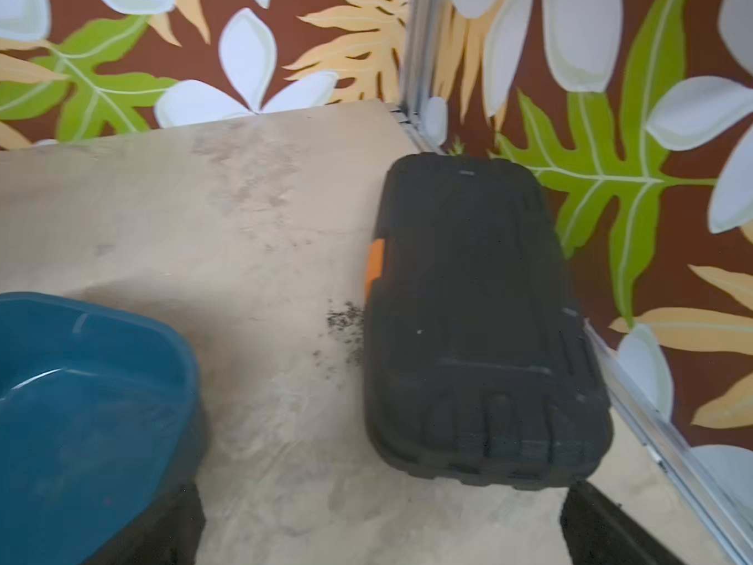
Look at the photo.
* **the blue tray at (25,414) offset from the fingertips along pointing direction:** 11.6 cm
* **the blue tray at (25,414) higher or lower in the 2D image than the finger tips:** higher
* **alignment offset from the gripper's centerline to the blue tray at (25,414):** left 22.9 cm / down 8.4 cm
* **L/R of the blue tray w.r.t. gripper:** left
